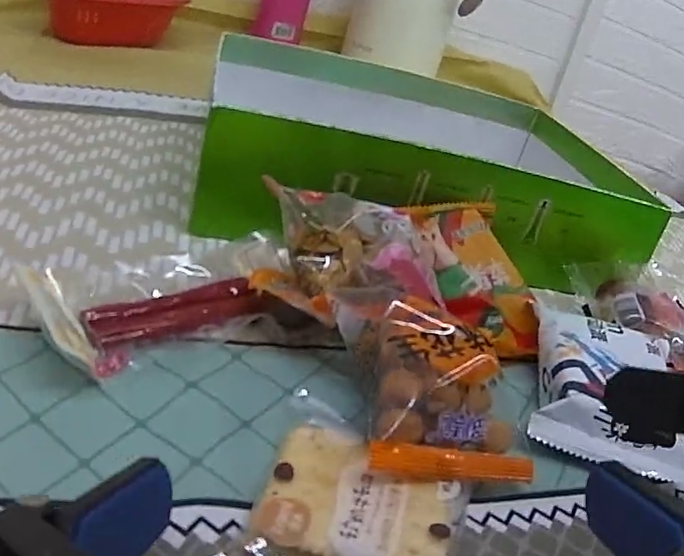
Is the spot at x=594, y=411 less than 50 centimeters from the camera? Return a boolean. true
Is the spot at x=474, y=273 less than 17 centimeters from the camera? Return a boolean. false
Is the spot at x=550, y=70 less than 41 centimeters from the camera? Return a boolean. false
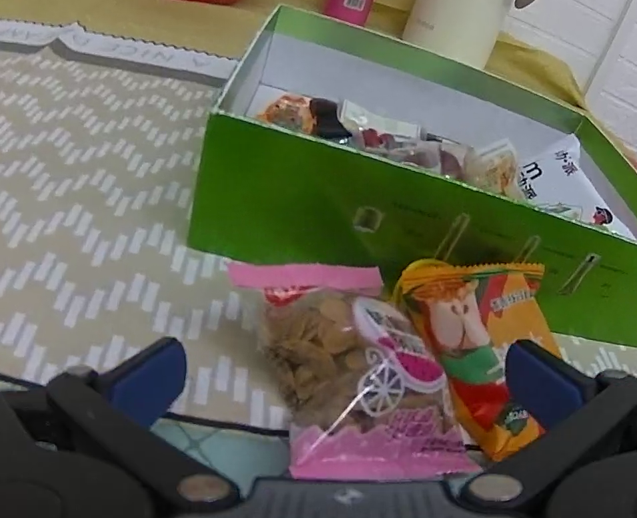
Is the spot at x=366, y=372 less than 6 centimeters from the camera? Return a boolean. false
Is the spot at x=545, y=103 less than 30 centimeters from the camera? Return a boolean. false
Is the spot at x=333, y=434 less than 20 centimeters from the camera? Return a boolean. true
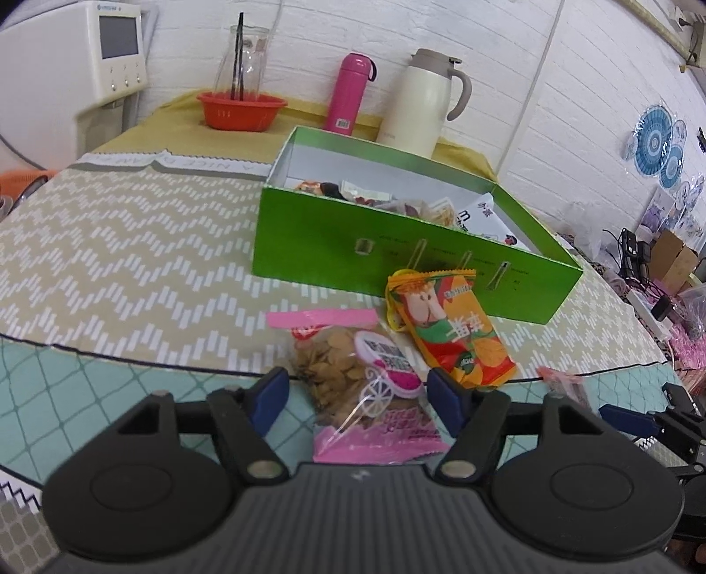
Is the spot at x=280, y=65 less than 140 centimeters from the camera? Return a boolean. true
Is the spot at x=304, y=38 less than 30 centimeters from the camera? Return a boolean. false
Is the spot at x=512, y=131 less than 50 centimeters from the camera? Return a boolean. false
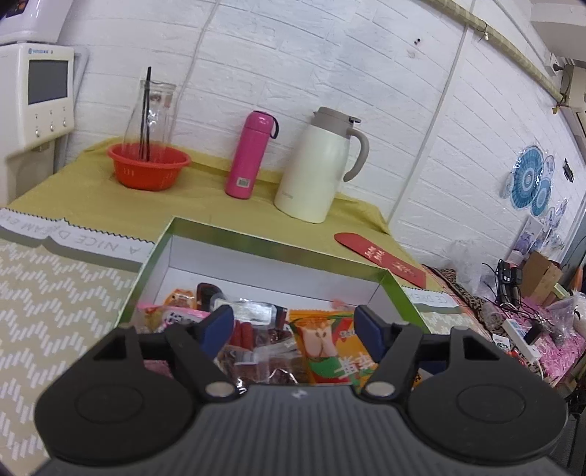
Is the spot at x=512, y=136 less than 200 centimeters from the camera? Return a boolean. true
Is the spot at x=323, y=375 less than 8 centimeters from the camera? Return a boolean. false
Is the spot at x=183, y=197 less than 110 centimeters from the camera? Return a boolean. true
